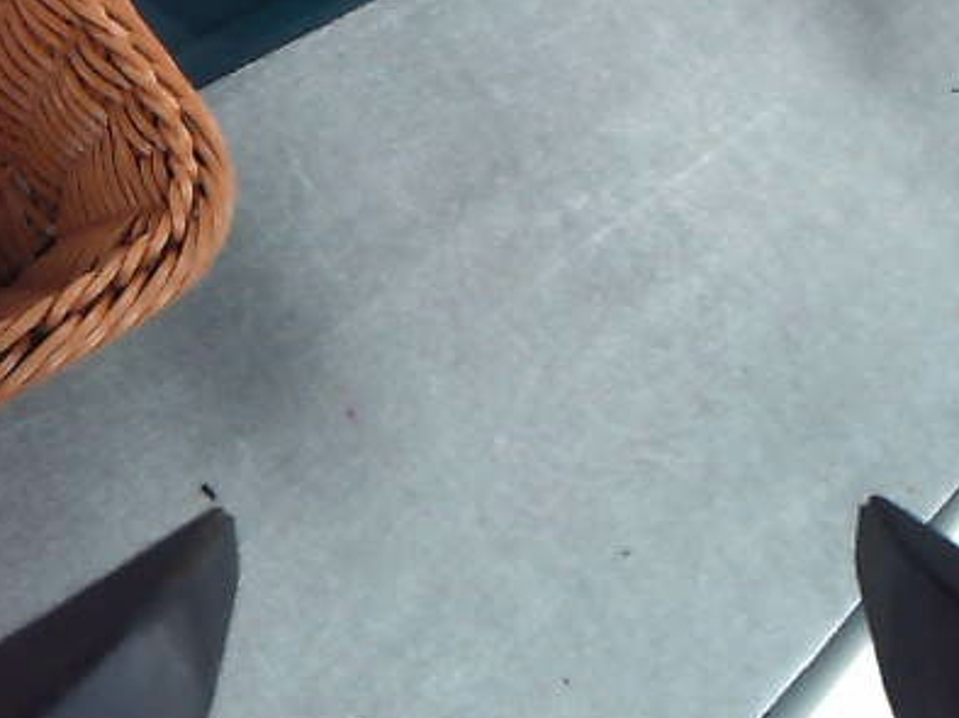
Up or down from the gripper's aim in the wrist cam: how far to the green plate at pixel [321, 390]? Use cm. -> can't see any green plate
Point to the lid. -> no lid in this image
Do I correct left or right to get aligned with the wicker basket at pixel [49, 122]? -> left
